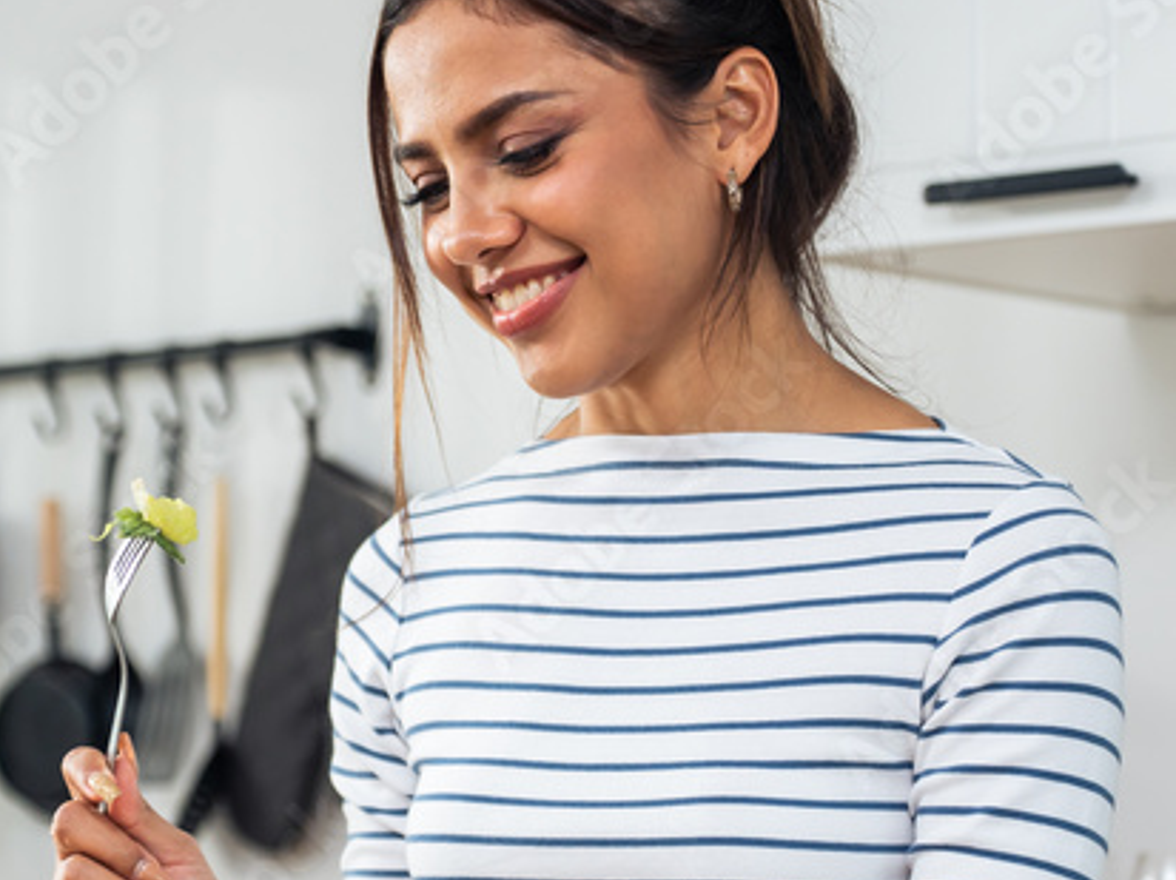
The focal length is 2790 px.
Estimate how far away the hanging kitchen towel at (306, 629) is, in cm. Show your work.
Endpoints: (344, 467), (257, 848)
Physical size ≈ 37.3 cm
Apparent size = √((344 - 257)² + (848 - 467)²) = 391 px
Depth = focal length · physical size / apparent size = 2790 · 37.3 / 391 = 266.2 cm
